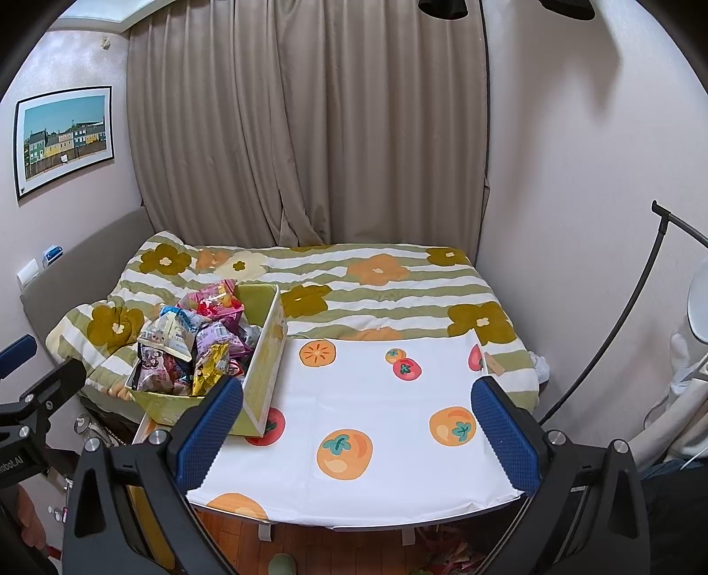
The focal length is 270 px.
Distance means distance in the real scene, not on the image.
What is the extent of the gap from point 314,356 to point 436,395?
22.5 centimetres

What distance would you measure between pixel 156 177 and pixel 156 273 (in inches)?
25.32

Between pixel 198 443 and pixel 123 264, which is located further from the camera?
pixel 123 264

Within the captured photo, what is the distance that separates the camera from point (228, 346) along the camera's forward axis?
14.18 inches

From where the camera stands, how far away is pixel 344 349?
0.500 metres

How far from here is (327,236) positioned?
4.311ft

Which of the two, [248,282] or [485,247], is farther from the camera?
[485,247]

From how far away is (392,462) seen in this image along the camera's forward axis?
31.3 cm

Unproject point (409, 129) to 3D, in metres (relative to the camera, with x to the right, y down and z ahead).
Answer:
(0.248, -0.778, 1.039)

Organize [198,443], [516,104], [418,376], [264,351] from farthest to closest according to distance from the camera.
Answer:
[516,104] → [418,376] → [264,351] → [198,443]

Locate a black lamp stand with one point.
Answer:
(620, 319)

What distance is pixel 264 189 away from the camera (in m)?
1.156

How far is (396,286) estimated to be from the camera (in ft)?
3.154

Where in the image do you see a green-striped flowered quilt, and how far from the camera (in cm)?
(376, 283), 98.2 cm

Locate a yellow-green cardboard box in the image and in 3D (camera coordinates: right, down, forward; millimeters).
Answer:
(265, 354), at (-129, 77, 374)

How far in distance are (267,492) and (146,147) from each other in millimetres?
1639

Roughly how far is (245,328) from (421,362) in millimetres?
314

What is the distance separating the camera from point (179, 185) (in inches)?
44.71

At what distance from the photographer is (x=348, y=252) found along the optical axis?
1156mm

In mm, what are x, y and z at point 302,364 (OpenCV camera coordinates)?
(-91, 112, 467)
